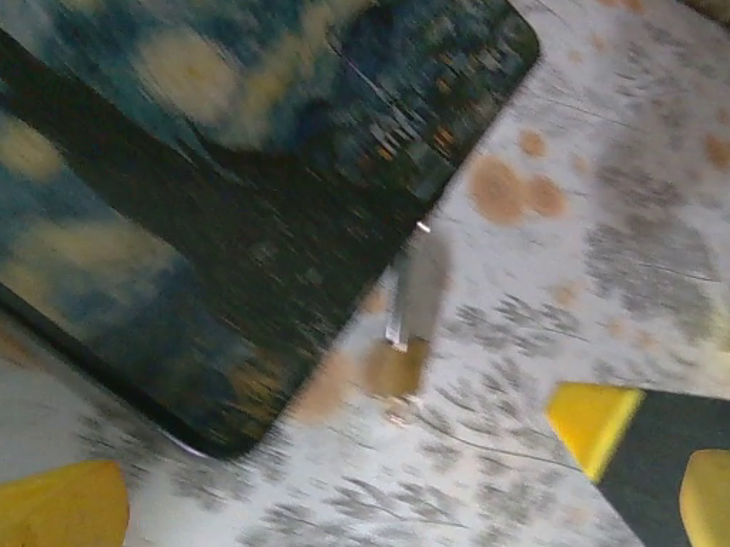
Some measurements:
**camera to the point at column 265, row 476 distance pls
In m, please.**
0.24 m.

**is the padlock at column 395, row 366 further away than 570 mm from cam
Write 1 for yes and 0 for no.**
0

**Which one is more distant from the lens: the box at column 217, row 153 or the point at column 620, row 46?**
The point at column 620, row 46.

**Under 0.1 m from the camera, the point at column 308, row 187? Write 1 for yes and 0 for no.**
0

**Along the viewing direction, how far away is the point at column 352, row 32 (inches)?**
8 in.

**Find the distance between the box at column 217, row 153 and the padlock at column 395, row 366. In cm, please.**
15 cm.

